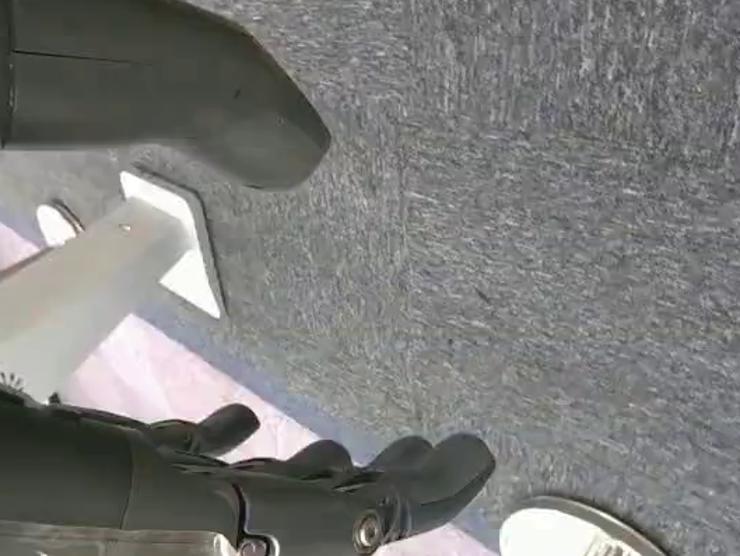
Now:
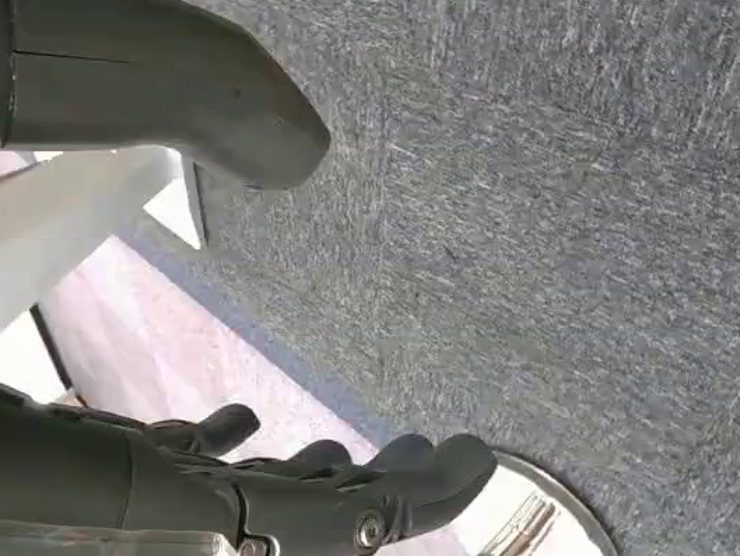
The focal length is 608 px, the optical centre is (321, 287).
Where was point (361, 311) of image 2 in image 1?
[393, 364]
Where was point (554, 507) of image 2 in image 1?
[622, 550]
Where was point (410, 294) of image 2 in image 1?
[444, 341]
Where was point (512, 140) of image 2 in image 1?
[537, 175]
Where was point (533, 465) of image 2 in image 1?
[594, 508]
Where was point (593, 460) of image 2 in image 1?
[661, 496]
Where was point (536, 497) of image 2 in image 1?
[601, 542]
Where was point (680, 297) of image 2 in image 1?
[736, 316]
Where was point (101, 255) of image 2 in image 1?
[119, 334]
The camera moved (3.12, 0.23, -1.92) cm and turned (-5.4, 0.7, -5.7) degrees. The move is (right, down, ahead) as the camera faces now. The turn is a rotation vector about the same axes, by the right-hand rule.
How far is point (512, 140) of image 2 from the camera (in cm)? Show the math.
Match in image 1: (537, 175)
Lens distortion: small
With the camera's turn undone = (537, 175) rotated by (5.4, -0.7, 5.7) degrees = (546, 138)
Parallax in x = 546 - 512 = 34 px
Pixels from centre = 546 - 321 = 225 px
Depth = (focal length · move right - pixels from centre · move ahead) / parallax = (608 · 3.12 - 225 · (-1.92)) / 34 = (1896.96 - (-432)) / 34 = 2328.96 / 34 = 68.5 cm
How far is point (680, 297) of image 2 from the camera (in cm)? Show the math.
Match in image 1: (736, 316)
Lens distortion: small
With the camera's turn undone = (736, 316) rotated by (5.4, -0.7, 5.7) degrees = (722, 299)
Parallax in x = 722 - 680 = 42 px
Pixels from centre = 722 - 321 = 401 px
Depth = (focal length · move right - pixels from centre · move ahead) / parallax = (608 · 3.12 - 401 · (-1.92)) / 42 = (1896.96 - (-769.92)) / 42 = 2666.88 / 42 = 63.5 cm
